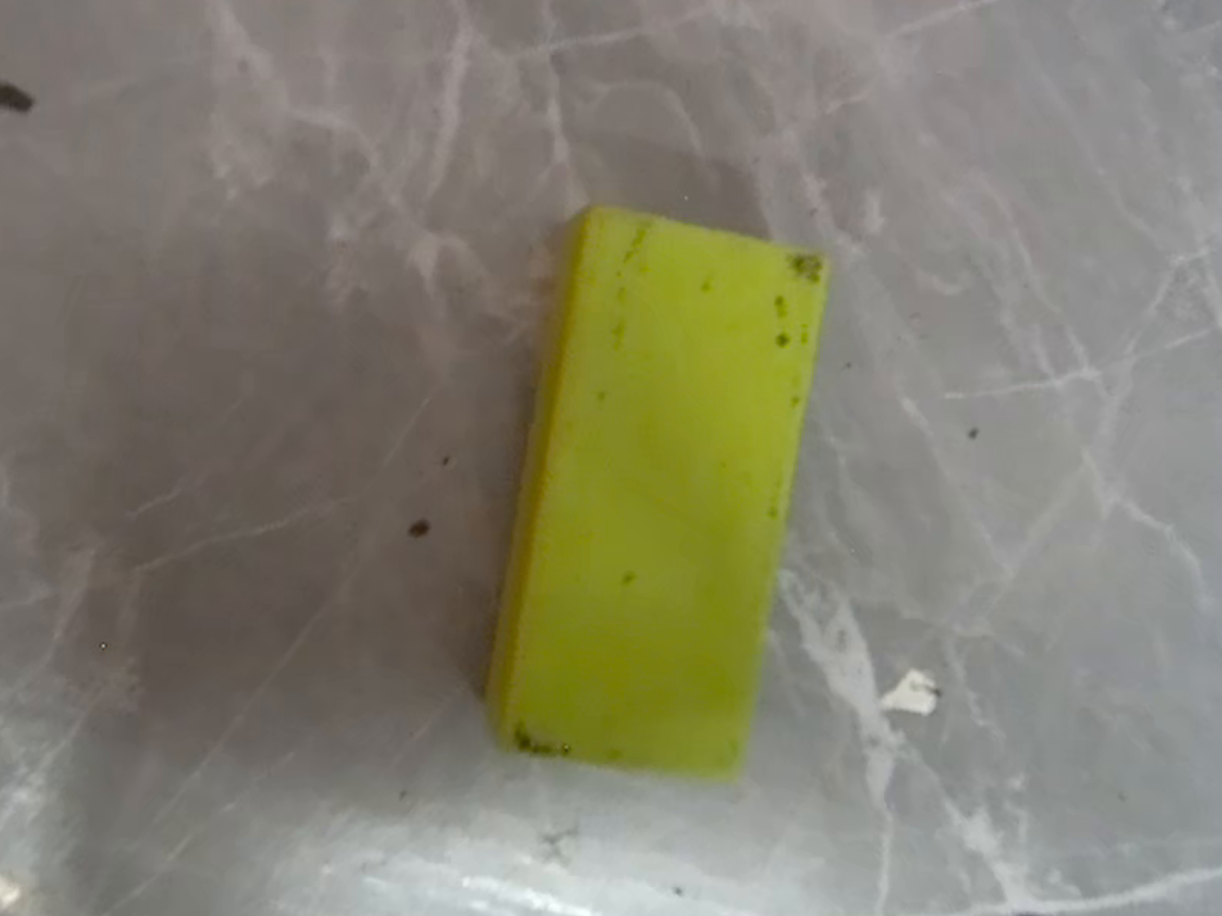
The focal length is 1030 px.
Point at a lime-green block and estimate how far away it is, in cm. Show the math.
Position in the image: (667, 432)
Edges: (526, 472), (785, 519)
Apparent size = √((785 − 526)² + (519 − 472)²) = 263 px
Physical size ≈ 3.2 cm
Depth = focal length × physical size ÷ apparent size = 1030 × 3.2 ÷ 263 = 12.5 cm
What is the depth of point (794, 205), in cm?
13.7
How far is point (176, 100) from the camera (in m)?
0.13
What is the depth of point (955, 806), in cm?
14.3
